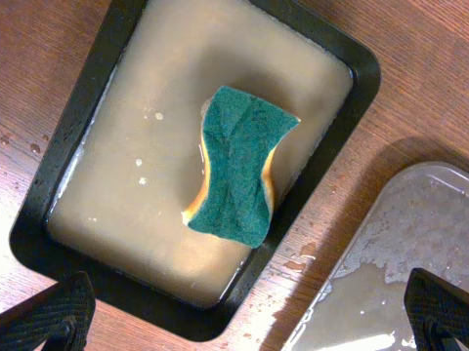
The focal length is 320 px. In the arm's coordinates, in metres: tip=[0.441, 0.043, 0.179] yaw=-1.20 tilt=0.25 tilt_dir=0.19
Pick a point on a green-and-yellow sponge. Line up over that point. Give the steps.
Green-and-yellow sponge: at (247, 125)
Where the gripper would land: (242, 177)
Gap right in the picture ≈ 0.004 m
Gap up in the picture ≈ 0.040 m
Picture right, in the arm's axes = (cos(yaw), sin(yaw)) = (cos(-1.20), sin(-1.20)) = (0.362, -0.932)
Picture up, in the arm's axes = (-sin(yaw), cos(yaw)) = (0.932, 0.362)
Move = gap right * picture right + gap up * picture up = 0.004 * (0.362, -0.932) + 0.040 * (0.932, 0.362) = (0.039, 0.011) m
Goal = tip + move = (0.441, 0.043) + (0.039, 0.011) = (0.480, 0.054) m
Distance to move = sqrt(0.039^2 + 0.011^2) = 0.041 m
Lined up before the move (within 0.02 m)? 0.041 >= 0.02, so no
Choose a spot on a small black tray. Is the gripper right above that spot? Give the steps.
Small black tray: at (48, 257)
Where the gripper would land: (242, 177)
Gap right in the picture ≈ -0.164 m
Gap up in the picture ≈ -0.071 m
Picture right, in the arm's axes = (cos(yaw), sin(yaw)) = (cos(-1.20), sin(-1.20)) = (0.362, -0.932)
Picture up, in the arm's axes = (-sin(yaw), cos(yaw)) = (0.932, 0.362)
Move = gap right * picture right + gap up * picture up = -0.164 * (0.362, -0.932) + (-0.071) * (0.932, 0.362) = (-0.126, 0.127) m
Goal = tip + move = (0.441, 0.043) + (-0.126, 0.127) = (0.315, 0.170) m
Distance to move = sqrt((-0.126)^2 + 0.127^2) = 0.179 m
Lined up (within 0.02 m)? 0.179 >= 0.02, so no
